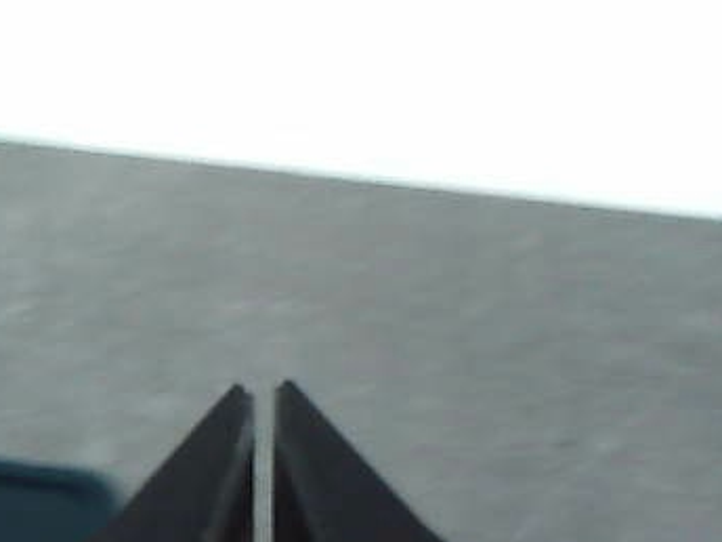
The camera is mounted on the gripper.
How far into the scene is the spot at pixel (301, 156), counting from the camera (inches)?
30.1 in.
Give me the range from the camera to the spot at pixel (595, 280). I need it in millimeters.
690 mm.
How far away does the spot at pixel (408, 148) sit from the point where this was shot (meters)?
0.760 m.
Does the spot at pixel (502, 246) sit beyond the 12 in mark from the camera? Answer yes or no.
Yes.
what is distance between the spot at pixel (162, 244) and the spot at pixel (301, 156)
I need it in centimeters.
15.9 cm.
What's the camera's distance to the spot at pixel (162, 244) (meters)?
0.660 m.
